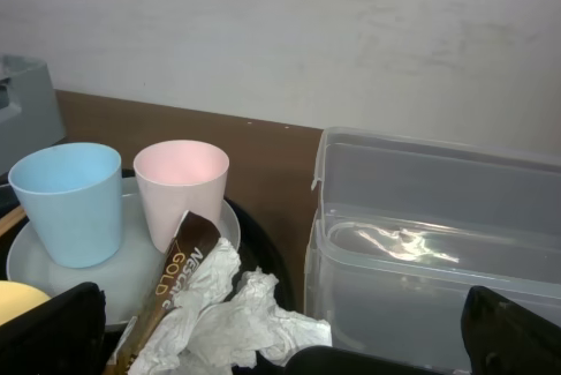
- Which vertical edge of the picture, left or right, is furthest from the light blue cup?
1) left
2) right
- 2
- Were the light blue cup moved across to the gripper's other side, would it appear right of the gripper in the image?
1) yes
2) no
- 1
- Cutting the print down the middle and keeping only the left piece, would you still have most of the plate at (124, 276)?
1) no
2) yes
- 2
